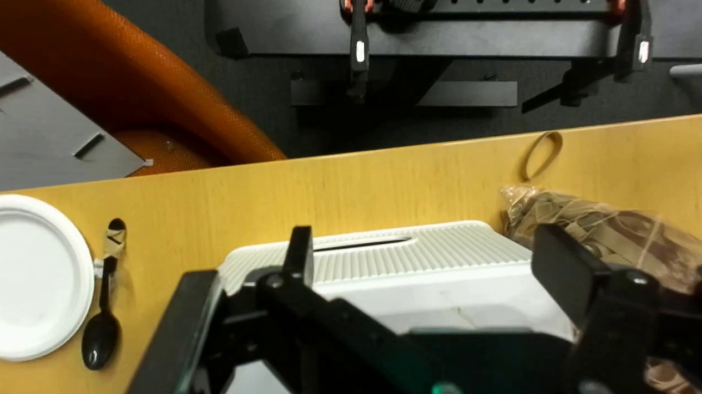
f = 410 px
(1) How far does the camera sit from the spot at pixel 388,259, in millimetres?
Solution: 318 millimetres
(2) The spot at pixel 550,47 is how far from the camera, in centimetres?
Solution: 42.2 centimetres
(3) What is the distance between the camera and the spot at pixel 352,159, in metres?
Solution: 0.430 metres
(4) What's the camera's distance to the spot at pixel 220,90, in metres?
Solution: 1.185 metres
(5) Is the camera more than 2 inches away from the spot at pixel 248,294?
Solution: yes
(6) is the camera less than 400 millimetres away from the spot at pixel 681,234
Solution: yes
